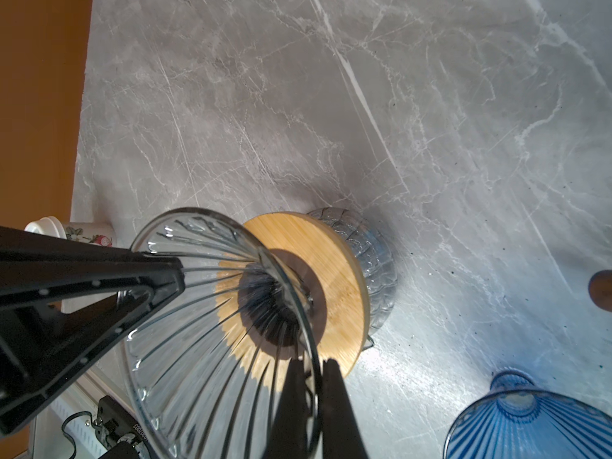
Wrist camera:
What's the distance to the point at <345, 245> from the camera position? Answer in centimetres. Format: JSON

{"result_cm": 14.9}

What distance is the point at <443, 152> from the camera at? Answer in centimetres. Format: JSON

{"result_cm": 21.1}

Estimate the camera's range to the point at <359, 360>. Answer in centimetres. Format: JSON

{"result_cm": 26.0}

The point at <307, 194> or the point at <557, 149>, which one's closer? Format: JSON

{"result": "point at <557, 149>"}

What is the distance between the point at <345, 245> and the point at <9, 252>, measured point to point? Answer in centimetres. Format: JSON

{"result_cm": 13.9}

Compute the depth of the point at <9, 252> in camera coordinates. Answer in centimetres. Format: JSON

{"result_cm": 11.4}

